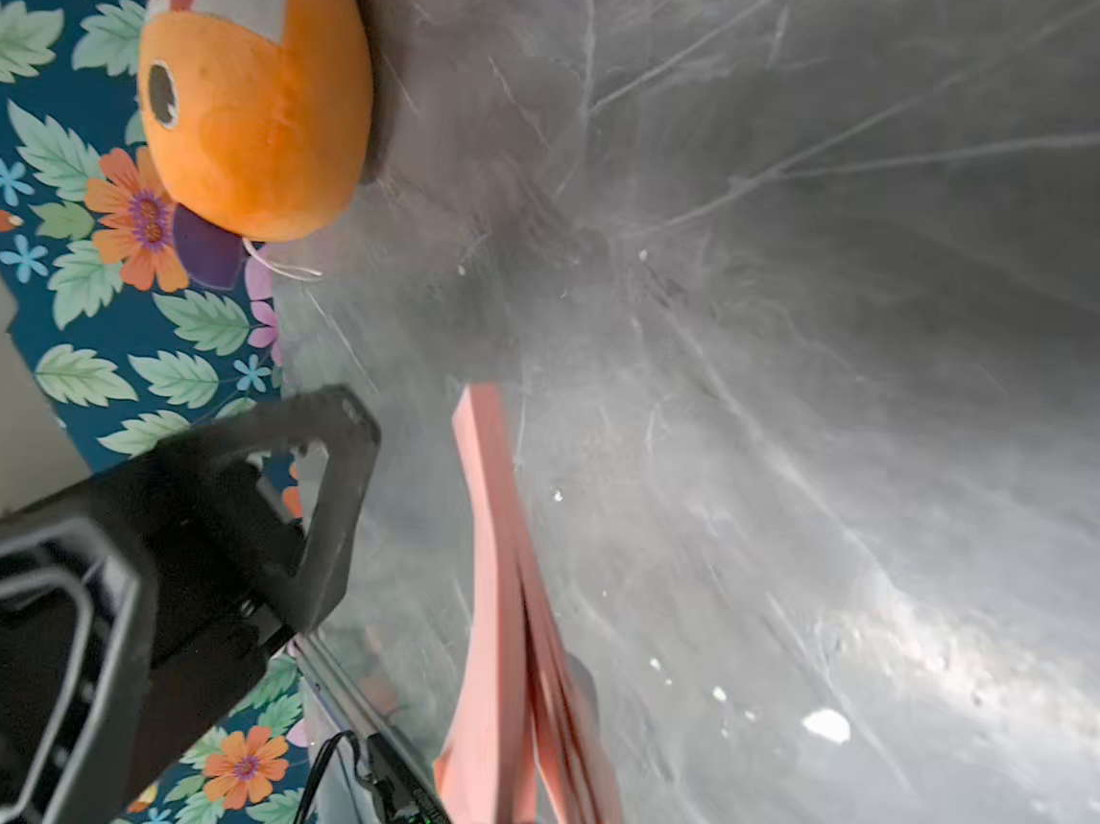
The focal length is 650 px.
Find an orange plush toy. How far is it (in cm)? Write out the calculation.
Location: (255, 80)
Opposite edges: (142, 111), (370, 111)
Size in pixels = 370 - 142 = 228 px
Physical size: about 9.7 cm
Depth = focal length * physical size / size in pixels = 650 * 9.7 / 228 = 27.7 cm
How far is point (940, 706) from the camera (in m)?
0.149
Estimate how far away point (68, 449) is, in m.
0.179
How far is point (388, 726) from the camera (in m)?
0.480
